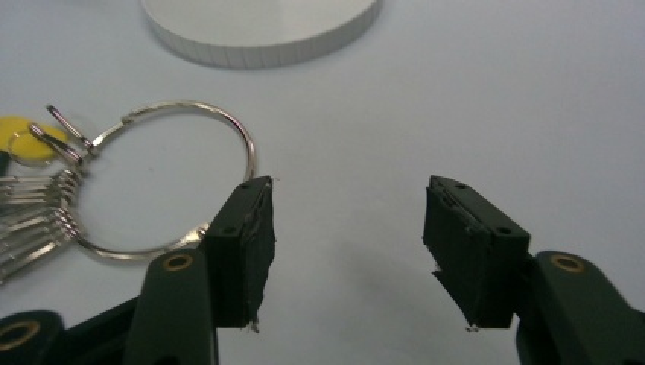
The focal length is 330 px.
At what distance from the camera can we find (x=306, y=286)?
132 millimetres

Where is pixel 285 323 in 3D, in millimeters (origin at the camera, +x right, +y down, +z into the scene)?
(-14, 54, 125)

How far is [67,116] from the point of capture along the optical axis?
7.16 inches

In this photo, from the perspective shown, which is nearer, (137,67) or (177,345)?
(177,345)

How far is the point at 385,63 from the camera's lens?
0.20 meters

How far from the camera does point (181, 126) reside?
17.6 cm

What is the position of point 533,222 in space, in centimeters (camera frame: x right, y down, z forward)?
(9.3, 1.8, 14.5)

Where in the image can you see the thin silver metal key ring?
(163, 183)

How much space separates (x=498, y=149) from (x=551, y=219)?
4.1 centimetres

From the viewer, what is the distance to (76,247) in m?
0.14

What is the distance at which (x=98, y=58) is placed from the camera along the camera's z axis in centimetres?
20.6

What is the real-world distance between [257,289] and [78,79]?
196mm

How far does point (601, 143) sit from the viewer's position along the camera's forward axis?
0.544ft

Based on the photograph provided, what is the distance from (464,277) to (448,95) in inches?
5.29

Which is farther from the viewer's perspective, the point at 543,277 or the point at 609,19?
the point at 609,19

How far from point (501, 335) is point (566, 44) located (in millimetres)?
186

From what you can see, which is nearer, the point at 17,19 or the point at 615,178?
the point at 615,178

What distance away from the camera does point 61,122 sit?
17.2cm
